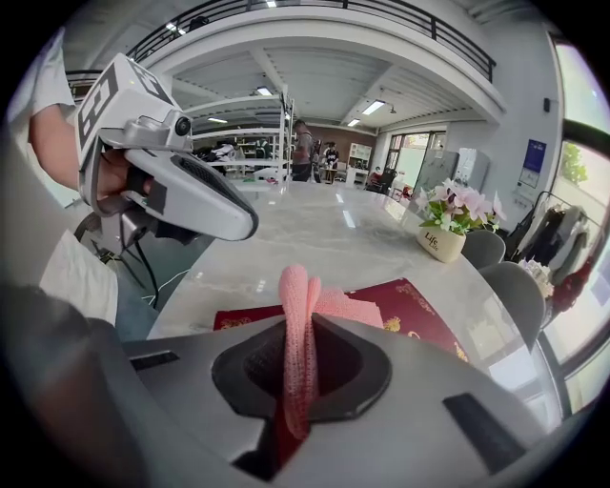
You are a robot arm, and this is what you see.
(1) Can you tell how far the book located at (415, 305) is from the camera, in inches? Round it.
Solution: 5 in
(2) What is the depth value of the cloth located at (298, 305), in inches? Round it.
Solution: 4 in
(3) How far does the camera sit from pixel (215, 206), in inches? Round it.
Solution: 3 in
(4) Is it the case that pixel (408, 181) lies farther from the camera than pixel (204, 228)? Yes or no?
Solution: yes
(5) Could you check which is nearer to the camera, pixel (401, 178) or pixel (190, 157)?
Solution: pixel (190, 157)
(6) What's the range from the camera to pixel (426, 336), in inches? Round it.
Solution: 4 in
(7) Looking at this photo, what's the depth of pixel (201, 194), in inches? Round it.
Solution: 3 in
